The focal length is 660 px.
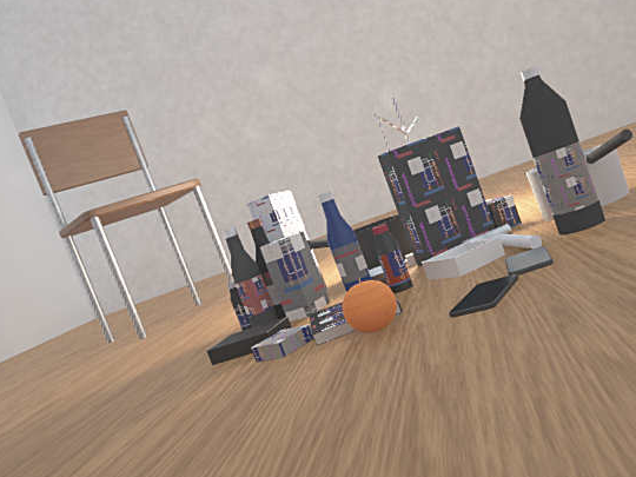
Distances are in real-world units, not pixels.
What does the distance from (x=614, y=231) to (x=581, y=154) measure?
0.597 ft

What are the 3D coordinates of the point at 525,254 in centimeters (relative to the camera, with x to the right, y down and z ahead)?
(35.6, 2.8, 110.7)

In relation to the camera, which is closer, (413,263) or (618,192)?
(618,192)

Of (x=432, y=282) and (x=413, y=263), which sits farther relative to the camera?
(x=413, y=263)

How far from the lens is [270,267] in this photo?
55.23 inches

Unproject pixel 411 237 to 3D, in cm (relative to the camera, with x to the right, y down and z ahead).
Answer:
(21.2, -0.2, 148.2)

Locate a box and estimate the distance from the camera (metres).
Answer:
[296,276], 1.379 metres

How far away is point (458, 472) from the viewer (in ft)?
1.487

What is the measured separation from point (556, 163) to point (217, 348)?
710 millimetres

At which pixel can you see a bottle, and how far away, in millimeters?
(558, 157), 1170 millimeters

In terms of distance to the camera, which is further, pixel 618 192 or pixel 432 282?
pixel 618 192

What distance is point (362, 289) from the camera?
3.215ft

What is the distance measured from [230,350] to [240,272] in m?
0.232

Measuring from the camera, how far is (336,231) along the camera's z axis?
135.8 centimetres

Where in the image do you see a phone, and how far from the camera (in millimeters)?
[528, 260], 1050 millimeters

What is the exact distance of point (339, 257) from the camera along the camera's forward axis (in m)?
1.361

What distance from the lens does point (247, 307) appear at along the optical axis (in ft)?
4.678

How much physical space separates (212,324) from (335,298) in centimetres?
53.5

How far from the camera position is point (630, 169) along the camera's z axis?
6.000 ft

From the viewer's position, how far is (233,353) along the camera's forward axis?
122.5cm
